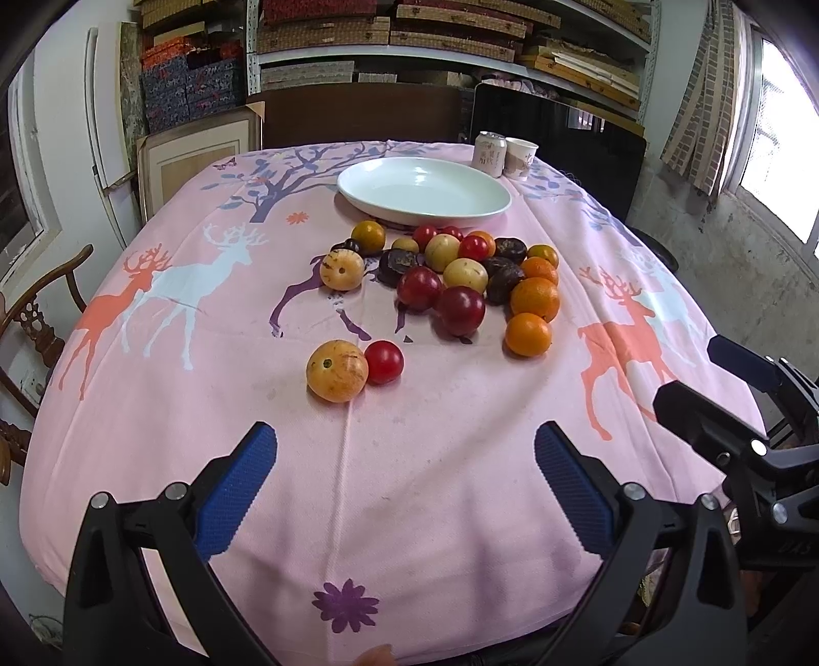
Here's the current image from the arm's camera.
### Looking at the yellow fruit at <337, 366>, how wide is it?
approx. 4.1 centimetres

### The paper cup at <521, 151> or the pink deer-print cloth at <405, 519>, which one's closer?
the pink deer-print cloth

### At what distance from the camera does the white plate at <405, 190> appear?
approx. 46.2 centimetres

